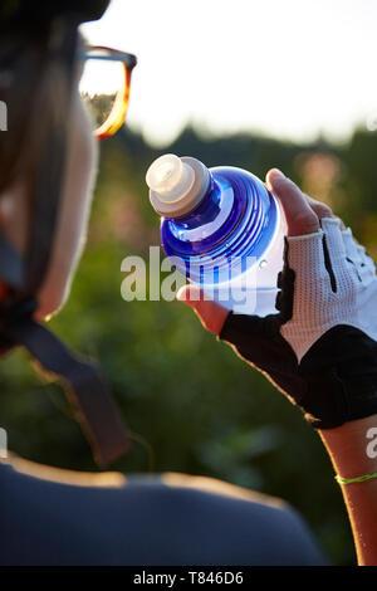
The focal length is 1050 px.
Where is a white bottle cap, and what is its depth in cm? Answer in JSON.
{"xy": [176, 184], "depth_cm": 63.4}
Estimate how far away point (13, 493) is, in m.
0.457
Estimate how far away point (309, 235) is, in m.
0.623
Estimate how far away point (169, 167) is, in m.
0.638
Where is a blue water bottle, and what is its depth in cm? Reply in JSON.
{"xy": [220, 230], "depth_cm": 66.9}
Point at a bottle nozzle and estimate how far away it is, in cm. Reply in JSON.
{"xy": [170, 177], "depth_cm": 63.5}
